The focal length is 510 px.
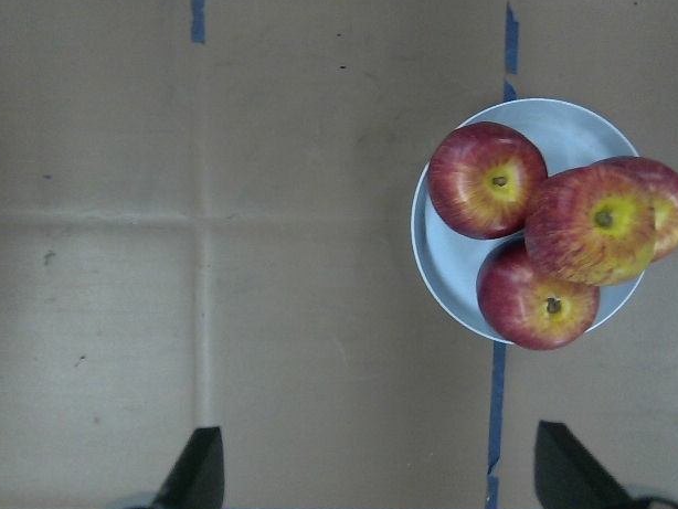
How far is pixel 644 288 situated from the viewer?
40.3 centimetres

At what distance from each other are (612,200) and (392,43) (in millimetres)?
199

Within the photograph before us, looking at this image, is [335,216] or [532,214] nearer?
[532,214]

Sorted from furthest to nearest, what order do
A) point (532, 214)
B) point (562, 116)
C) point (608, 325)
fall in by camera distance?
point (608, 325) → point (562, 116) → point (532, 214)

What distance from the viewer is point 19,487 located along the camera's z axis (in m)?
0.40

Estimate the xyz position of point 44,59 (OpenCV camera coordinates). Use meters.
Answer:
(-0.217, -0.145, 0.376)

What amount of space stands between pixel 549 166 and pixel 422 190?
0.10 m

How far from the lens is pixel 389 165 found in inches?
15.31

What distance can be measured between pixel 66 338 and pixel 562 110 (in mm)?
410

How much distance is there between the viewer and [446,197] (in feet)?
1.09

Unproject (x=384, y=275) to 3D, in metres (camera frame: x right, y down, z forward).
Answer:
(0.035, 0.016, 0.397)

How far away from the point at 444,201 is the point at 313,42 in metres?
0.16

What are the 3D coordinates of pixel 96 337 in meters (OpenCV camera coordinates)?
(-0.187, 0.064, 0.395)

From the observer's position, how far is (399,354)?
1.320ft

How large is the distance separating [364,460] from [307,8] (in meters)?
0.35

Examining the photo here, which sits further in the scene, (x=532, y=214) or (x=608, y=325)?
(x=608, y=325)

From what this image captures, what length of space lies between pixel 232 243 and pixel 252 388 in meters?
0.12

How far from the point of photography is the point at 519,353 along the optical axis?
0.41m

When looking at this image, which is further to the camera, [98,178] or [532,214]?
[98,178]

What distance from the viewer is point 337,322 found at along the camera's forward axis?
1.309 feet

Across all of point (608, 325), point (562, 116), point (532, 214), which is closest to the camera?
point (532, 214)

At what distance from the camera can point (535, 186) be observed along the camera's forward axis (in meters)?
0.33

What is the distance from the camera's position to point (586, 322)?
0.33 metres
